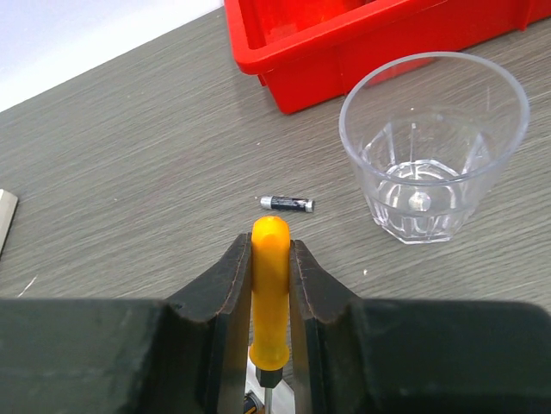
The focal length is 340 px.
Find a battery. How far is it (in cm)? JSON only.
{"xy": [269, 202], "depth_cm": 26.1}
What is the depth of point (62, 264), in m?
0.312
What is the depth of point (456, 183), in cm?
14.1
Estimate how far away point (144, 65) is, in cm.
43.9
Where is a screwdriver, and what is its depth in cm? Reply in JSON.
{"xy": [269, 353], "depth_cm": 15.0}
